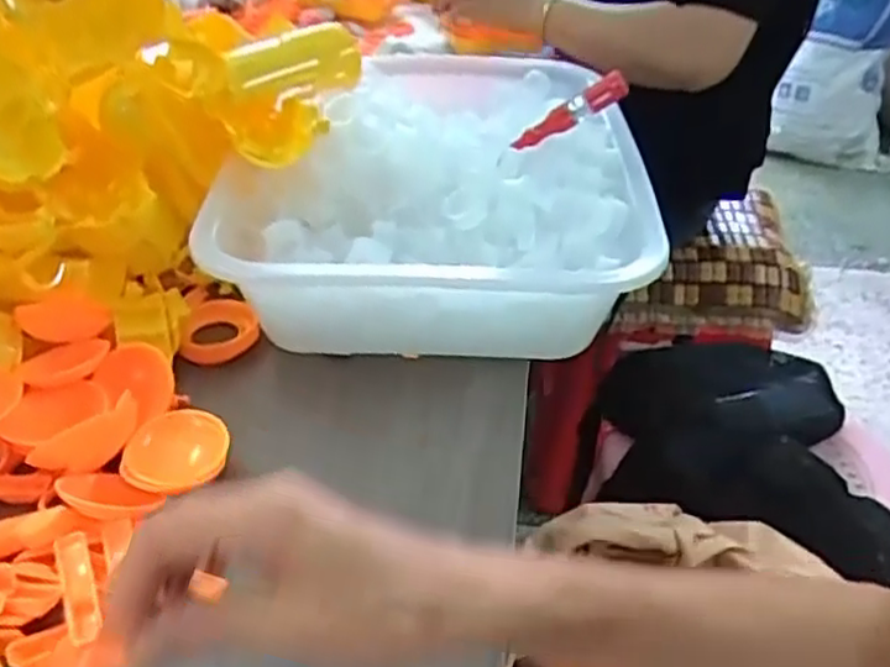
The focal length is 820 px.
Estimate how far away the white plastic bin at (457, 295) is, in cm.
60.9
